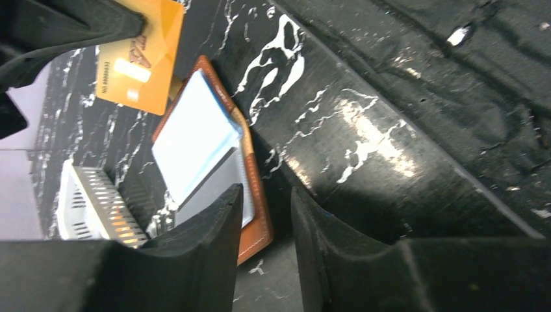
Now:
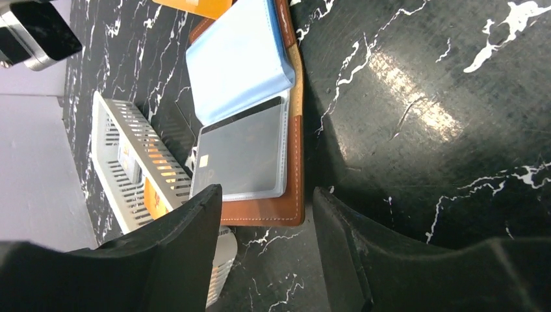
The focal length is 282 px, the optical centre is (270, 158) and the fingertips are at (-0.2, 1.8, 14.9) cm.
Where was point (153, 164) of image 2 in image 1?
[115, 231]
